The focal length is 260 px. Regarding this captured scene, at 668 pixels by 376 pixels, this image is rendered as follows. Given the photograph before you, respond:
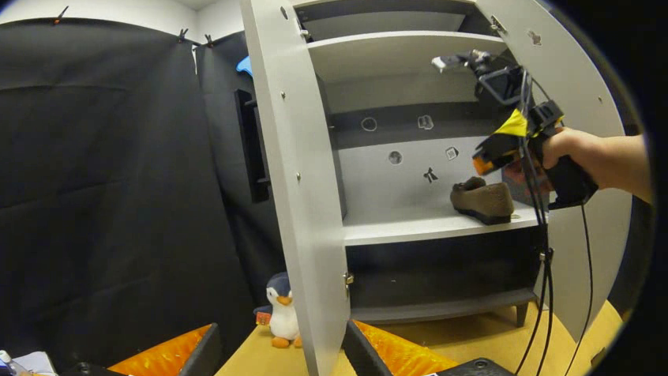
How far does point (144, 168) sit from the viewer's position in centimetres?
59.9

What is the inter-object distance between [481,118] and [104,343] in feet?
4.32

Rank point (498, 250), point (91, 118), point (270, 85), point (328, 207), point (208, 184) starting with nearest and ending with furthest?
point (270, 85)
point (328, 207)
point (91, 118)
point (498, 250)
point (208, 184)

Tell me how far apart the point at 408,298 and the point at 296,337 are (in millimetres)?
297

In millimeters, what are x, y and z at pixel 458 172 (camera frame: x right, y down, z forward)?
(361, -59, 667)

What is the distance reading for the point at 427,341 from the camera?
1.510 feet

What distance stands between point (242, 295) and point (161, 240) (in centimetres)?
43.5

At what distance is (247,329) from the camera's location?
33.43 inches

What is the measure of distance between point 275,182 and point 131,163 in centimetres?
64.1

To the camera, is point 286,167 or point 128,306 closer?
point 286,167

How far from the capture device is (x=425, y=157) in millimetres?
680

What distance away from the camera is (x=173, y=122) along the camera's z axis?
0.72 metres

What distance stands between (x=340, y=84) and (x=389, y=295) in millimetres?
654

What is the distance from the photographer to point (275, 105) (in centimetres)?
21.4

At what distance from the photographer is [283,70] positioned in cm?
25.5

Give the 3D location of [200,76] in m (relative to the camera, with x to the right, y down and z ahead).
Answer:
(-0.528, -0.565, 0.869)

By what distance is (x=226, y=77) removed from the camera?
894 mm

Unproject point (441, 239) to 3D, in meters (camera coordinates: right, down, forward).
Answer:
(0.315, 0.156, 0.665)

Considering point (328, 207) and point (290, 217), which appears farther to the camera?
point (328, 207)

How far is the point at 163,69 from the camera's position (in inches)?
26.76

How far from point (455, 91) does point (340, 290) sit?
2.264 feet

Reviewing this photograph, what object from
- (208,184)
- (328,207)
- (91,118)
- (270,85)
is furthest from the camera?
(208,184)

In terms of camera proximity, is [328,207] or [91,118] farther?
[91,118]
